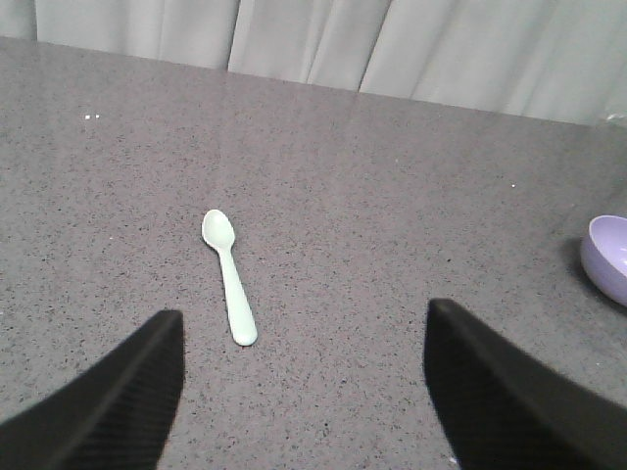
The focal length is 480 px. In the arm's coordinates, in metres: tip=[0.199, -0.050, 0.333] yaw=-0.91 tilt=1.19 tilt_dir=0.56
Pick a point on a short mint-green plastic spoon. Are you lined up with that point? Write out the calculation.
Short mint-green plastic spoon: at (227, 275)
Where the gripper would land if it went straight down: below the image
Gap right in the image: about 0.002 m
Gap up in the image: about 0.224 m
Image right, in the arm's axes = (cos(yaw), sin(yaw)) = (cos(-0.91), sin(-0.91)) = (0.614, -0.790)
Image up, in the arm's axes = (-sin(yaw), cos(yaw)) = (0.790, 0.614)
Move = gap right * image right + gap up * image up = 0.002 * (0.614, -0.790) + 0.224 * (0.790, 0.614) = (0.178, 0.136) m
Target = tip + move = (0.199, -0.050) + (0.178, 0.136) = (0.377, 0.086) m
Distance to move = sqrt(0.178^2 + 0.136^2) = 0.224 m
Lined up (within 0.02 m)? 0.224 >= 0.02, so no
